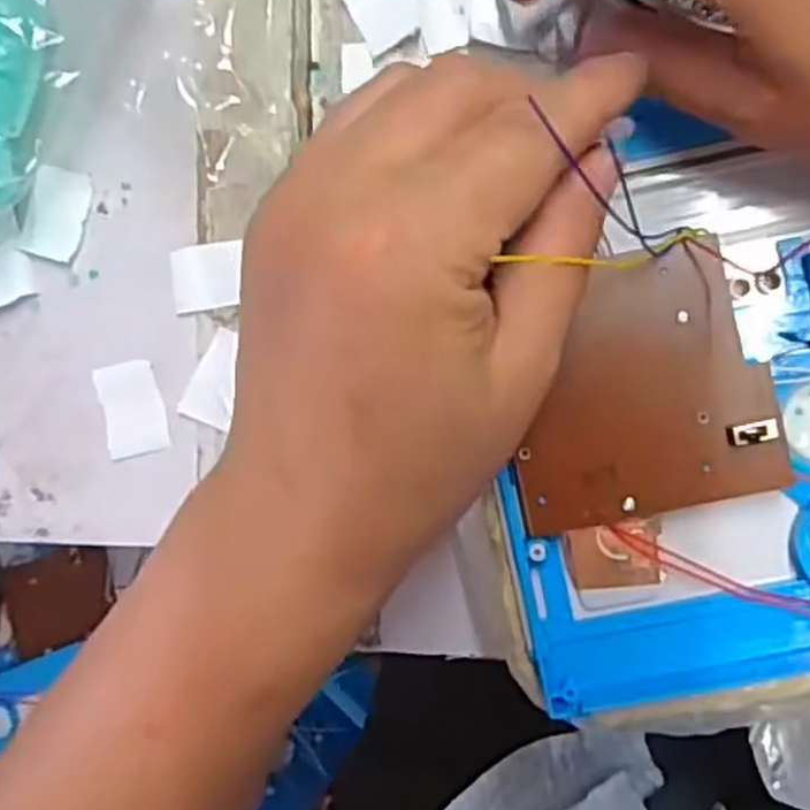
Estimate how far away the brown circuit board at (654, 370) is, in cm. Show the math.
Opposite edges: (516, 457), (779, 402)
Real size ≈ 7.4 cm
Size in the image = √((779 - 516)² + (457 - 402)²) = 269 px
Focal length ≈ 920 px
Distance = focal length × real size / size in the image = 920 × 7.4 / 269 = 25.3 cm
